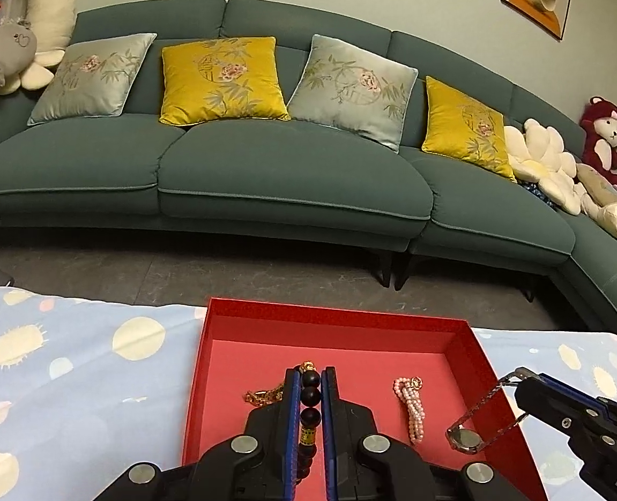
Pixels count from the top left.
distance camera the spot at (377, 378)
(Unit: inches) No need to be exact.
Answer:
approx. 11 in
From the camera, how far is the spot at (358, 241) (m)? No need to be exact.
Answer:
approx. 0.90 m
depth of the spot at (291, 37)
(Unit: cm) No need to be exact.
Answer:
approx. 116 cm
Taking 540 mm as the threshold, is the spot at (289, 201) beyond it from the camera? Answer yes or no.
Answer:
yes
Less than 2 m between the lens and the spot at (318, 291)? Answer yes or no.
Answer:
yes
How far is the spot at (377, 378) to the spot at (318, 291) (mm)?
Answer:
approx. 719 mm
